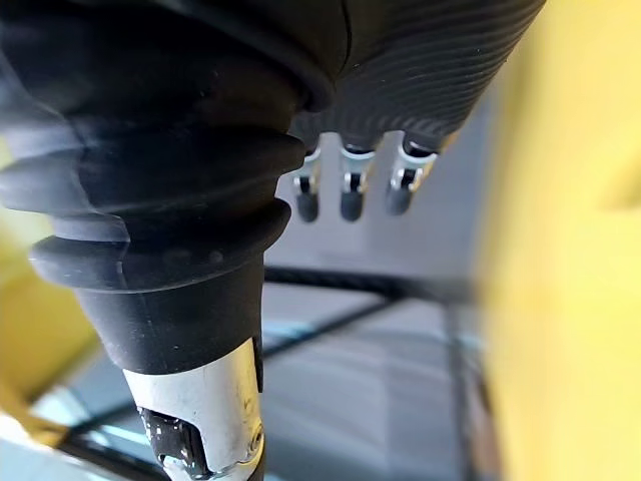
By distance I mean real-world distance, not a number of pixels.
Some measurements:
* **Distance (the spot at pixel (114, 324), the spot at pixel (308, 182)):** 4.9 inches.
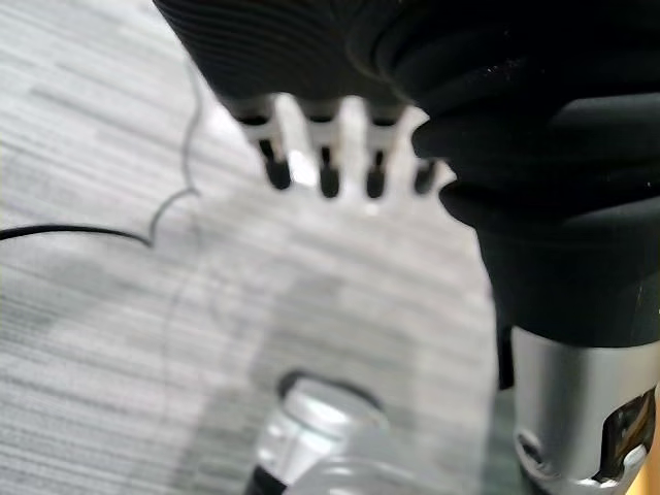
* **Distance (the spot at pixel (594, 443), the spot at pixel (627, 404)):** 0.5 inches.
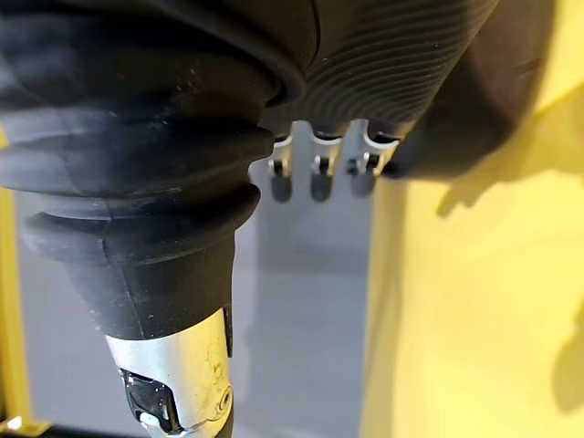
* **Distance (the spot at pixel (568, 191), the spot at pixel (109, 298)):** 7.1 inches.
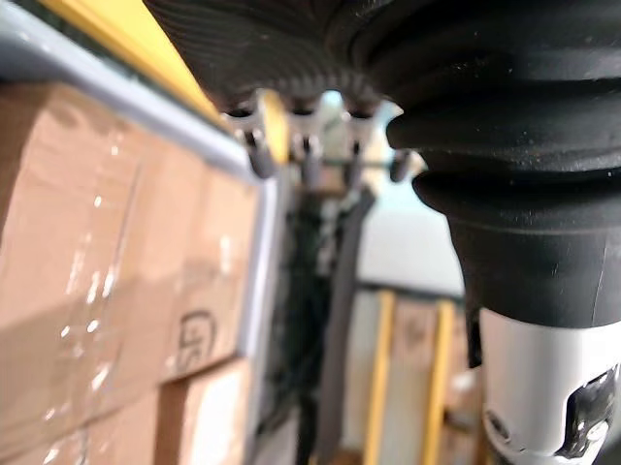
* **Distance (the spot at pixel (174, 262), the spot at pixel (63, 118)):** 6.1 inches.
